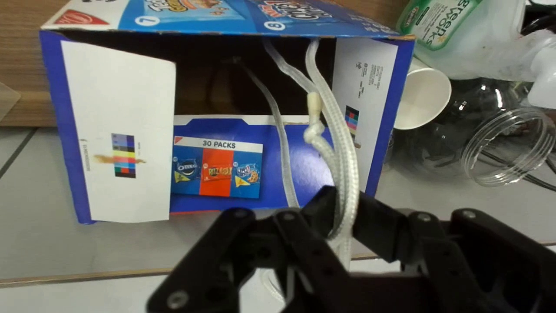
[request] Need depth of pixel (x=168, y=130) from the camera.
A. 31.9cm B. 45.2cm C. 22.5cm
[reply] C
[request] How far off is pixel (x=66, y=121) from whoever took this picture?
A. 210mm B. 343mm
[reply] A
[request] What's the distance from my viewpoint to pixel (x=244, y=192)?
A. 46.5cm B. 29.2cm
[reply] B
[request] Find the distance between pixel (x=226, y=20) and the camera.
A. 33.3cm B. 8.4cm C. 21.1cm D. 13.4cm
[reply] C
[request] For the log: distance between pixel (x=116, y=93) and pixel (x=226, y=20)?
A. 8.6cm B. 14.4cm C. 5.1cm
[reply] A
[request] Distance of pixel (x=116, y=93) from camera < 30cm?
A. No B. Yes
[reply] B
